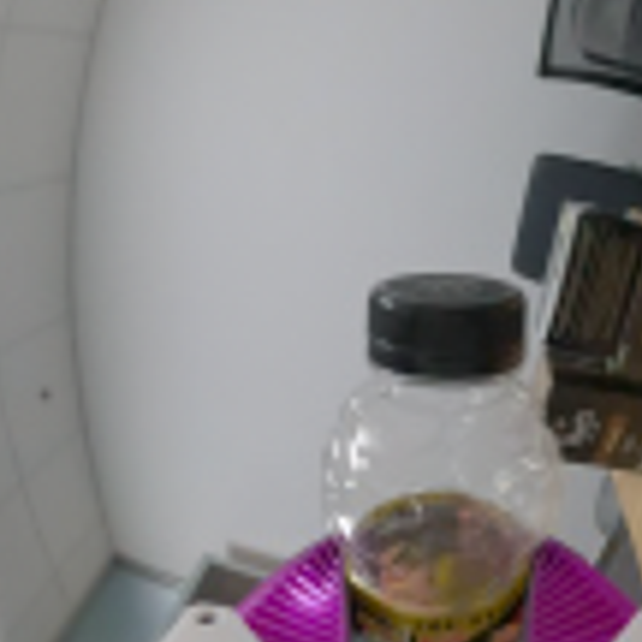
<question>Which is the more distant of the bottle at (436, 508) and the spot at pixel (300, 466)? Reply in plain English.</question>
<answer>Of the pair the bottle at (436, 508) and the spot at pixel (300, 466), the one farther out is the spot at pixel (300, 466).</answer>
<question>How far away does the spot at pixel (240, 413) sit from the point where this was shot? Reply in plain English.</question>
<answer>The image puts the spot at pixel (240, 413) at a depth of 2.15 m.</answer>
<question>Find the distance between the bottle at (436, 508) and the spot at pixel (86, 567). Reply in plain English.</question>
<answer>The Euclidean distance from the bottle at (436, 508) to the spot at pixel (86, 567) measures 3.03 m.</answer>
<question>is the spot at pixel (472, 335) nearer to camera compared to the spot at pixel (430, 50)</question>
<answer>yes</answer>
